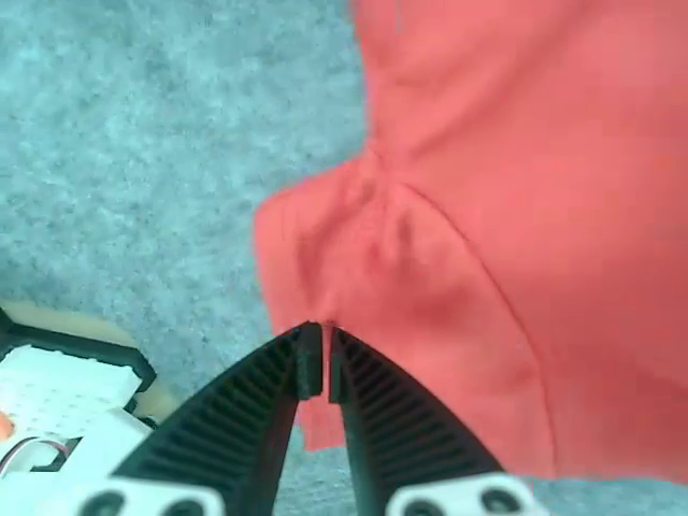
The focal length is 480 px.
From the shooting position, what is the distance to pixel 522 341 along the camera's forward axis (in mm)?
169

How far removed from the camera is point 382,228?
0.512 feet

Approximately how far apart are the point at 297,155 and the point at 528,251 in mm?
77

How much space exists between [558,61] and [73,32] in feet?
0.43

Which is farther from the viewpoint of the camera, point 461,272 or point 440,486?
point 461,272

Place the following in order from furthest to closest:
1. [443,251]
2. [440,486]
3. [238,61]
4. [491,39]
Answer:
[443,251], [238,61], [491,39], [440,486]

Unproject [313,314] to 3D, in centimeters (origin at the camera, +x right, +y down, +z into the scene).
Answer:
(-1.5, 2.1, 17.9)

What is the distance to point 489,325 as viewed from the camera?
16.7 cm

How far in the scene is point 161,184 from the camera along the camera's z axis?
0.519 feet

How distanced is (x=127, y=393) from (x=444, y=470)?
16.4 centimetres

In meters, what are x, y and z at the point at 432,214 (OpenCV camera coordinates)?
(0.024, -0.014, 0.149)

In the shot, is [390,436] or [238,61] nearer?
[390,436]

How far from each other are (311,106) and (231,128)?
2.6 centimetres

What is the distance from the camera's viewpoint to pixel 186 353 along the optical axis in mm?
199

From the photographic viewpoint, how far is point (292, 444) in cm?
22.0

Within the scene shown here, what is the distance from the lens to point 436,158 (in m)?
0.14

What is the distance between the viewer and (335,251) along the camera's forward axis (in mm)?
163

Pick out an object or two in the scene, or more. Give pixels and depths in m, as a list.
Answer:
- red shirt (473, 247): 0.154 m
